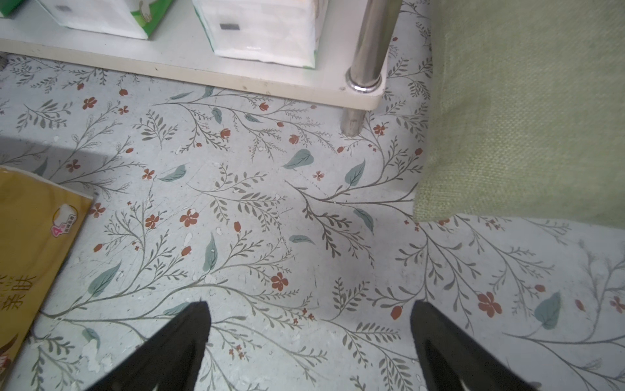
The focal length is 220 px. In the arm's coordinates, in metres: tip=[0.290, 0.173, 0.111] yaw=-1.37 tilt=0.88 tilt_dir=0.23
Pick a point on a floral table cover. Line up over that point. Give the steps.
Floral table cover: at (250, 212)
Going straight down, the gripper lands at: (314, 306)
Offset right in the image ~ -0.063 m
Offset up in the image ~ 0.077 m
Image right, in the arm's axes = (cos(yaw), sin(yaw)) = (cos(-1.37), sin(-1.37)) = (0.199, -0.980)
Image up, in the arm's axes = (-sin(yaw), cos(yaw)) = (0.980, 0.199)
Move = offset right * image right + offset up * image up = -0.063 * (0.199, -0.980) + 0.077 * (0.980, 0.199) = (0.063, 0.077) m
Target = tip + move = (0.290, 0.173) + (0.063, 0.077) = (0.353, 0.250) m
Distance to move = sqrt(0.063**2 + 0.077**2) = 0.099 m
Lined up already (within 0.02 m)? 0.099 >= 0.02, so no
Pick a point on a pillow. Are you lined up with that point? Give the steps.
Pillow: at (526, 150)
Going straight down, the gripper lands at: (314, 306)
Offset right in the image ~ 0.126 m
Offset up in the image ~ 0.082 m
Image right, in the arm's axes = (cos(yaw), sin(yaw)) = (cos(-1.37), sin(-1.37)) = (0.199, -0.980)
Image up, in the arm's axes = (-sin(yaw), cos(yaw)) = (0.980, 0.199)
Move = offset right * image right + offset up * image up = 0.126 * (0.199, -0.980) + 0.082 * (0.980, 0.199) = (0.105, -0.107) m
Target = tip + move = (0.290, 0.173) + (0.105, -0.107) = (0.395, 0.066) m
Distance to move = sqrt(0.105**2 + (-0.107)**2) = 0.150 m
Lined up (within 0.02 m)? 0.150 >= 0.02, so no
